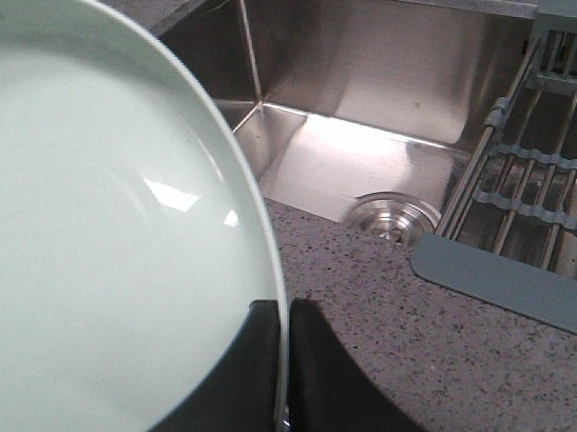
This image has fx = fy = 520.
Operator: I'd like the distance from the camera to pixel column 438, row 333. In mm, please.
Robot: 294 millimetres from the camera.
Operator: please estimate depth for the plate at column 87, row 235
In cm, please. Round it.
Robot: Approximately 16 centimetres.
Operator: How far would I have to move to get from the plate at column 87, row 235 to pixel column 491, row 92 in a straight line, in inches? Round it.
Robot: Just about 22 inches.
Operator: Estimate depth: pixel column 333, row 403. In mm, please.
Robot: 76 millimetres, roughly.
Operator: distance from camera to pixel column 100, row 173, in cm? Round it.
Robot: It's 17 centimetres away.
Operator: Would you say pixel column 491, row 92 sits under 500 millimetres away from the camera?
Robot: No
